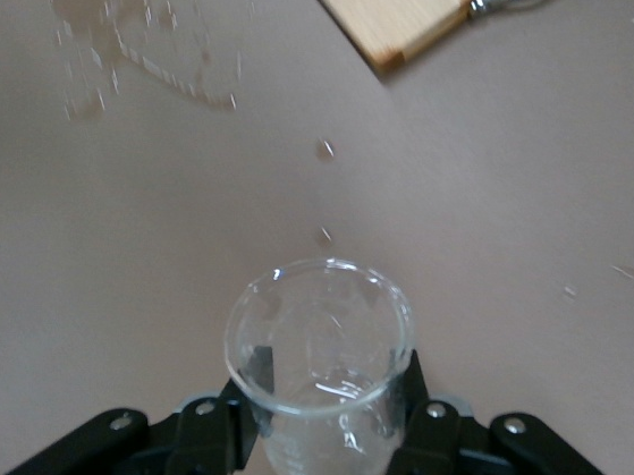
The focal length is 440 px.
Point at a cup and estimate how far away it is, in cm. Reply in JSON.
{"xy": [319, 338], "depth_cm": 18.4}
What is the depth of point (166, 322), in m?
0.267
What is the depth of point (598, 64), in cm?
23.4
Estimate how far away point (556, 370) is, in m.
0.216
